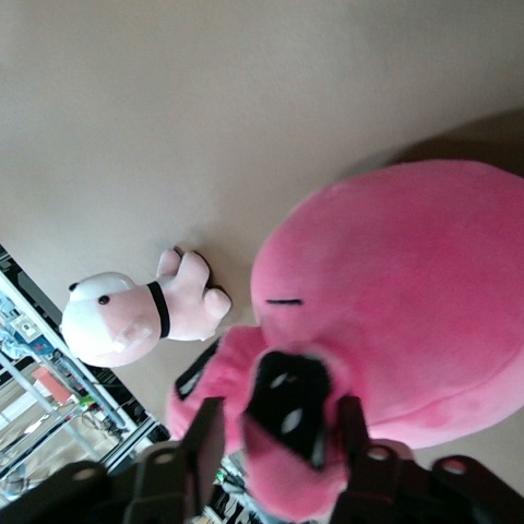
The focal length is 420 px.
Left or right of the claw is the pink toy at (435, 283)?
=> right
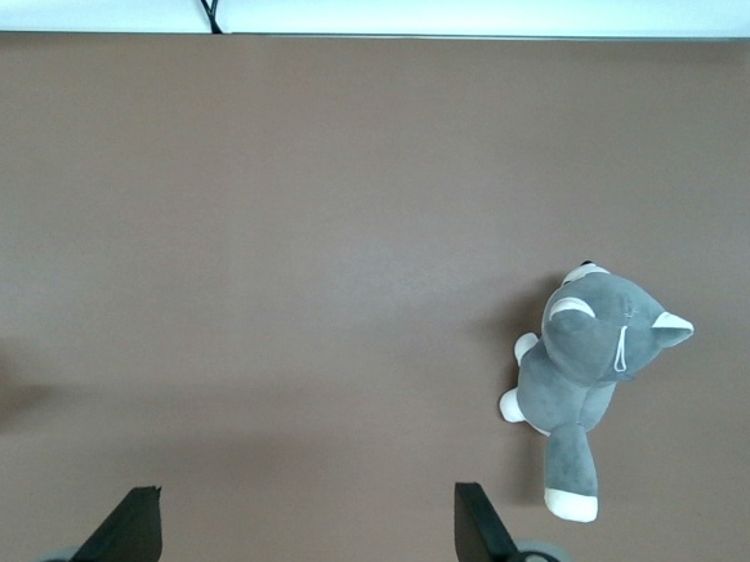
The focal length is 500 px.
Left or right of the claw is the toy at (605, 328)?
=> right
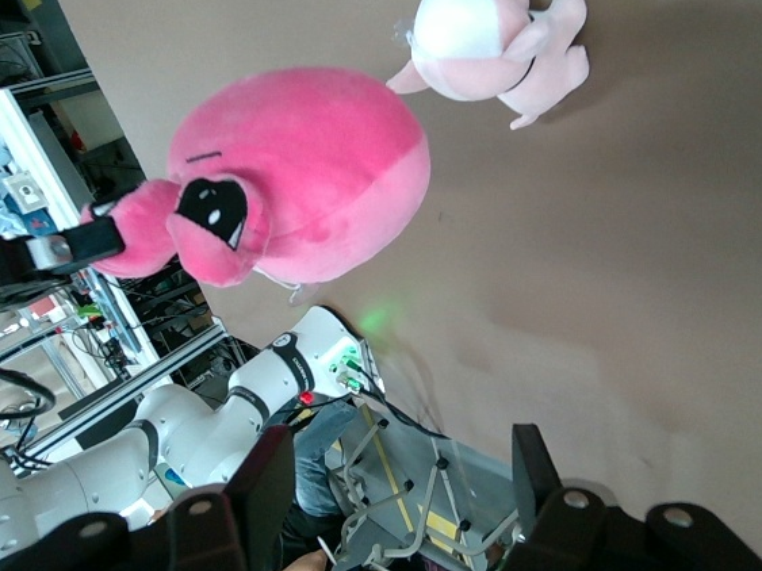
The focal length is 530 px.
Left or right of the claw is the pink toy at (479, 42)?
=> right
